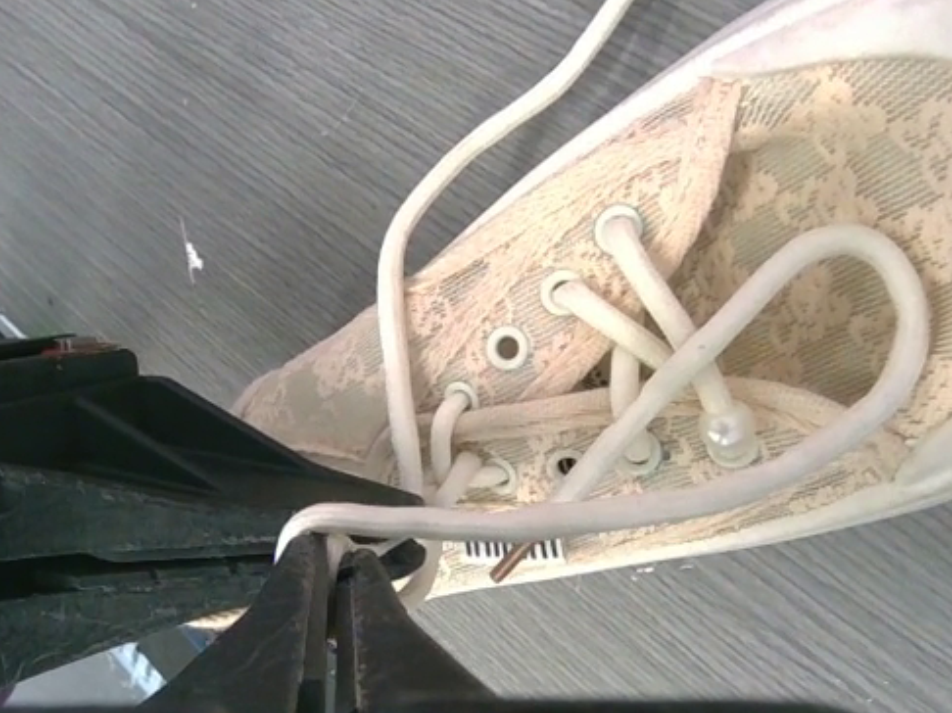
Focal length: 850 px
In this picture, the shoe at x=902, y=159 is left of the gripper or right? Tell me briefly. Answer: From the hand's current position, the shoe at x=902, y=159 is to the right.
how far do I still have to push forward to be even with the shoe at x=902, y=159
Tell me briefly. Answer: Looking down the gripper's axis, the fingertips are behind the shoe at x=902, y=159 by 3.6 centimeters.
